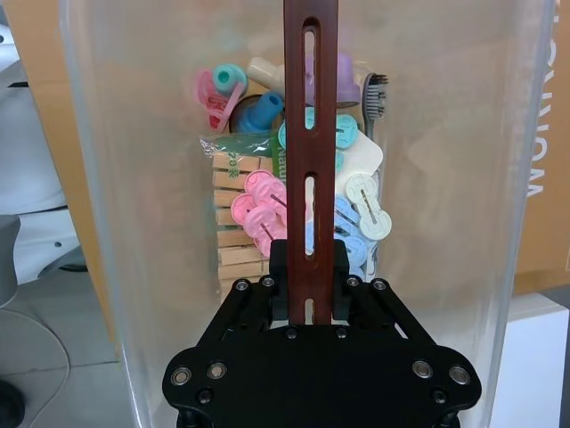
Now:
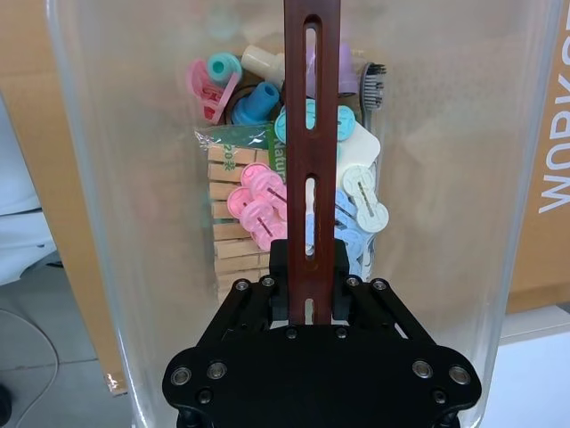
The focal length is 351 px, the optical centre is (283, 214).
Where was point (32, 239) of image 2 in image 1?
[54, 235]
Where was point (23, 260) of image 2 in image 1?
[41, 259]
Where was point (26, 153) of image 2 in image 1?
[57, 151]
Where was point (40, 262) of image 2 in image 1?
[56, 263]
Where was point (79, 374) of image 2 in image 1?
[90, 377]
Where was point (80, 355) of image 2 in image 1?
[91, 358]
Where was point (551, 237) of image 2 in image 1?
[531, 226]
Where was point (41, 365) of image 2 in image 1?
[53, 367]
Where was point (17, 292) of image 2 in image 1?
[32, 295]
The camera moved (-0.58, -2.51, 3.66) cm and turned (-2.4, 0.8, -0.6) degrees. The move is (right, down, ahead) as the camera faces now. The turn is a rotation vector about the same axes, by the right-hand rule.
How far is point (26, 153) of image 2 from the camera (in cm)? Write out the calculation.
Same point in image 1: (57, 151)
Lens distortion: small
Corrected for the turn = (57, 151) rotated by (2.4, -0.8, 0.6) degrees = (49, 133)
Shift in x = 49 - 26 = 23 px
Pixels from centre = 49 - 283 = -234 px
Depth = (focal length · move right - pixels from centre · move ahead) / shift = (351 · (-0.58) - (-234) · 3.66) / 23 = (-203.58 - (-856.44)) / 23 = 652.86 / 23 = 28.4 cm
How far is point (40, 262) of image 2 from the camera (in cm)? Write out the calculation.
Same point in image 1: (56, 263)
Lens distortion: small
Corrected for the turn = (56, 263) rotated by (2.4, -0.8, 0.6) degrees = (50, 246)
Shift in y = 246 - 262 = -16 px
Pixels from centre = 246 - 214 = 32 px
Depth = (focal length · move down - pixels from centre · move ahead) / shift = (351 · (-2.51) - 32 · 3.66) / (-16) = (-881.01 - 117.12) / (-16) = -998.13 / (-16) = 62.4 cm
